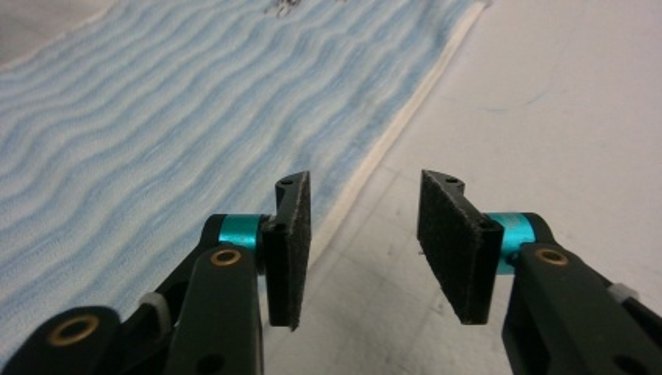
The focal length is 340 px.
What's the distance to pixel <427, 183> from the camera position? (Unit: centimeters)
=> 9.9 cm
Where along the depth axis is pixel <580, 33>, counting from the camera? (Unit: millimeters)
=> 209 mm
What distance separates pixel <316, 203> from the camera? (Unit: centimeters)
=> 15.5 cm
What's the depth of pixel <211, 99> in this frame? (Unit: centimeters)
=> 20.1 cm
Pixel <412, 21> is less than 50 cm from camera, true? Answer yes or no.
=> yes
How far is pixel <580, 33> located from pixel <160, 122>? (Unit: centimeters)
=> 26.0 cm
